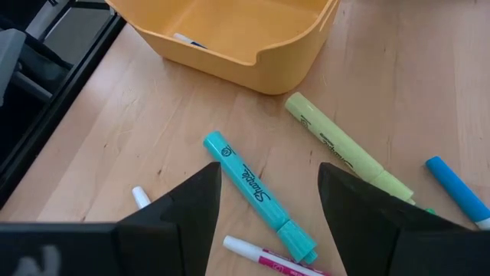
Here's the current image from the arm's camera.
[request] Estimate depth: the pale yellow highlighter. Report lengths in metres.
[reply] 0.190
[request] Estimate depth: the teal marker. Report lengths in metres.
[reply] 0.184
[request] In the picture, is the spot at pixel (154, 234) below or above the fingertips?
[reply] below
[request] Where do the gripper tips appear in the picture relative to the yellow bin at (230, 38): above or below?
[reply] below
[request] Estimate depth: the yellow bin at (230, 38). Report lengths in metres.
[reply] 0.278
